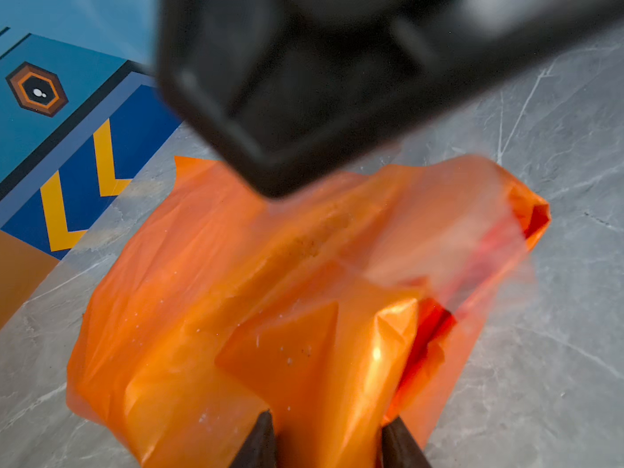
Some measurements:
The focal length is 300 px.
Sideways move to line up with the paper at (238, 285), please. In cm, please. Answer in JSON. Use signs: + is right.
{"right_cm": -3.6}
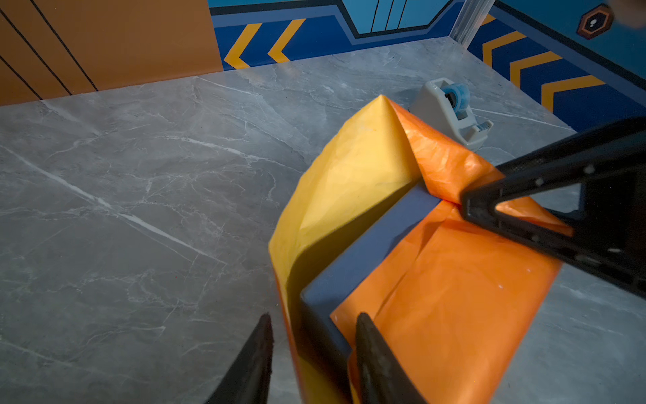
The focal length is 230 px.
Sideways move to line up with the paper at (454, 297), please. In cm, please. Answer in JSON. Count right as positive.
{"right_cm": 6.5}
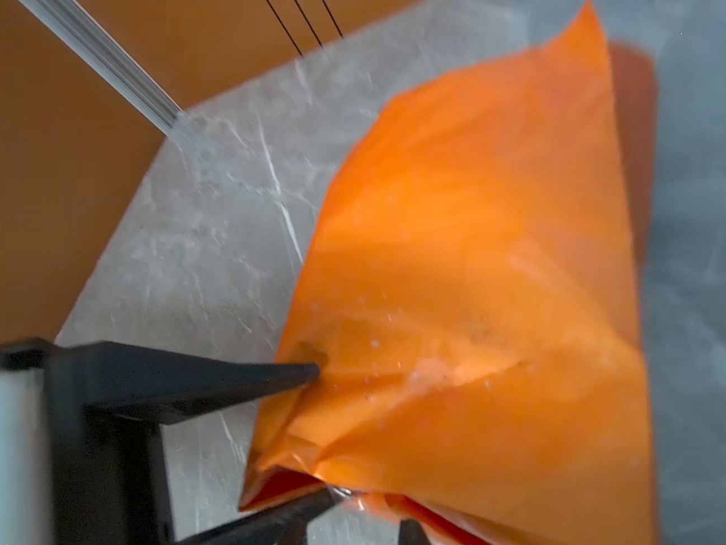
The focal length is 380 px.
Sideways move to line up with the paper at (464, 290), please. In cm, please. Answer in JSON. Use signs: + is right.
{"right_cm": 4.2}
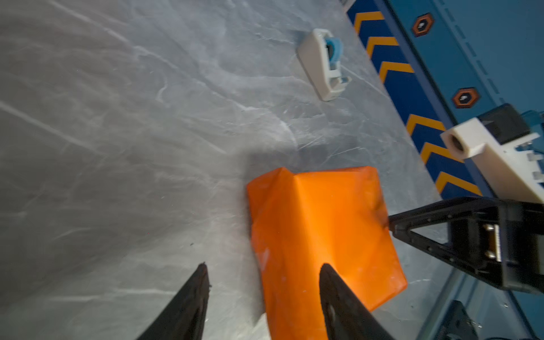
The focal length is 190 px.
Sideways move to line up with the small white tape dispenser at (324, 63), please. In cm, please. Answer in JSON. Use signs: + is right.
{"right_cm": 11.3}
